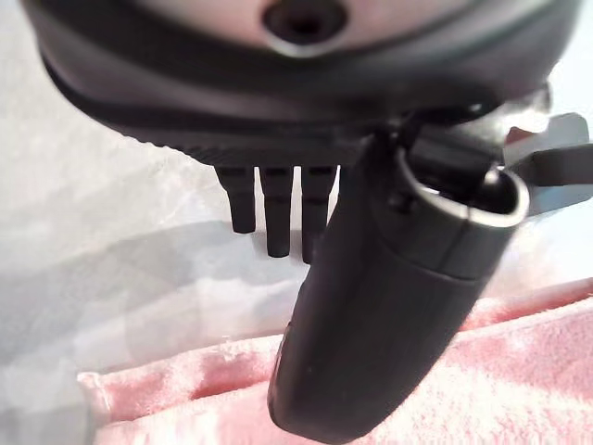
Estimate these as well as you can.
Operator: If I'm looking through this camera, how far away is point (10, 202)?
Robot: 0.17 m.
Operator: Measured from the camera, is point (43, 300) farther than point (310, 206)? Answer yes or no.
Robot: Yes.
Operator: How much more distant than point (376, 331) is point (139, 164)?
Robot: 0.11 m.
